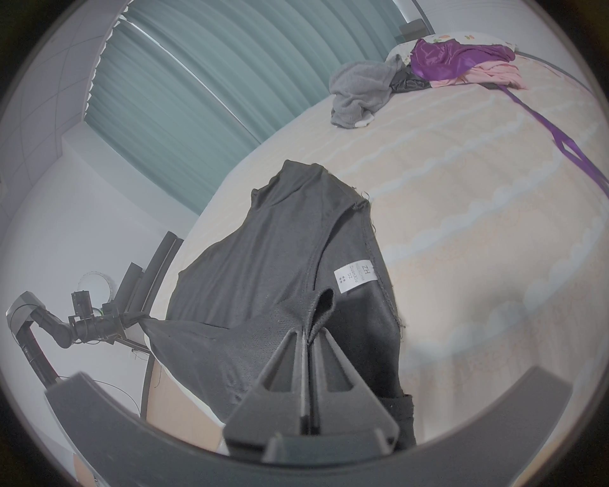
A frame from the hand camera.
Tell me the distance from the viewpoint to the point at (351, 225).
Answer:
15.8 cm.
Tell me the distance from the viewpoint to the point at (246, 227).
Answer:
30.8 cm.
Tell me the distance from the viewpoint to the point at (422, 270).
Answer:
10.3 cm.
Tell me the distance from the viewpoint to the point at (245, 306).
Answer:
18.9 cm.
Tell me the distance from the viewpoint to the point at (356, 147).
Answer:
24.4 cm.
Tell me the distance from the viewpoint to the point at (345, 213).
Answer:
16.8 cm.
